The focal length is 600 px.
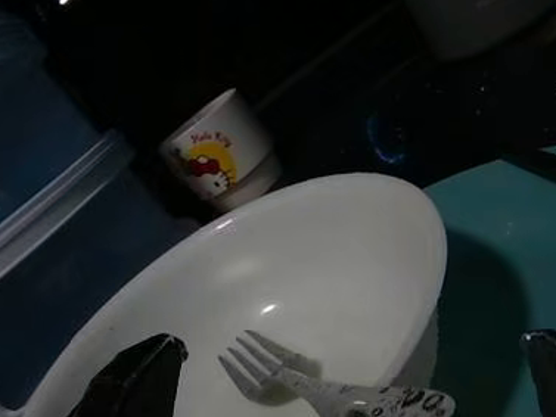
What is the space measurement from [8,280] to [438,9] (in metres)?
0.356

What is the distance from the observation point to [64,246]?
1.358 ft

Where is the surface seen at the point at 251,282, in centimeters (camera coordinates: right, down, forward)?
(-1.1, 3.2, 25.5)

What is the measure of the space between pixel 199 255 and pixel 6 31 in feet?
0.822

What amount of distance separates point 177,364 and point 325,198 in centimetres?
14.6

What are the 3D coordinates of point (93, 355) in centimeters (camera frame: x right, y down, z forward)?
(-7.3, 5.8, 23.5)

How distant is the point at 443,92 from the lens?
43.5 centimetres

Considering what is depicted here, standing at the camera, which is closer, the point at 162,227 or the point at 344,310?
the point at 344,310

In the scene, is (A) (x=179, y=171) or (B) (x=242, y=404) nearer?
(B) (x=242, y=404)

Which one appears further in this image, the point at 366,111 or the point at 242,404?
the point at 366,111

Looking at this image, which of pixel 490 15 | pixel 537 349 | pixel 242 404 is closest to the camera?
pixel 537 349

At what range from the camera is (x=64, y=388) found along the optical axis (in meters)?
0.220

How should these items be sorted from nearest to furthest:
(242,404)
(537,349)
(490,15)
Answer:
(537,349) < (242,404) < (490,15)

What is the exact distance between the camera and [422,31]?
476mm

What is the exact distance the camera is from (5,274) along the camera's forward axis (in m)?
0.369

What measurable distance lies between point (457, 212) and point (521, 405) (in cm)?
10.5

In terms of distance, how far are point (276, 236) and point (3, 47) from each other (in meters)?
0.257

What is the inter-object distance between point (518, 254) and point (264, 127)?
34.5 cm

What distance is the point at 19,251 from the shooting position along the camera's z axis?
0.371m

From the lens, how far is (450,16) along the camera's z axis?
44.3cm

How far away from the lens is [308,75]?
573mm

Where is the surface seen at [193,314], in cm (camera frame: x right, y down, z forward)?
(-3.5, 4.5, 25.1)

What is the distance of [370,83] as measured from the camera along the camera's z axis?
57.2 cm
